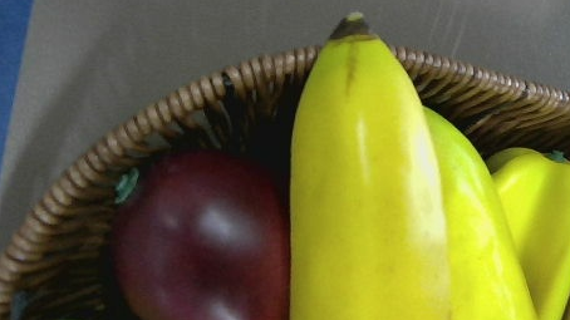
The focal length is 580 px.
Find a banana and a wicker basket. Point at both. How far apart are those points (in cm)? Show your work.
Banana: pixel (368, 285), depth ≈ 13.1 cm
Wicker basket: pixel (240, 107), depth ≈ 18.1 cm
Gap across the image ≈ 5.2 cm
Depth gap = 18.1 − 13.1 = 5.0 cm
Distance = √(gap across the image² + depth gap²) = √(5.2² + 5.0²) = 7.2 cm
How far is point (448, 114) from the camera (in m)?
0.21
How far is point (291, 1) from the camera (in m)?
0.21
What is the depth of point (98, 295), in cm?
20.1
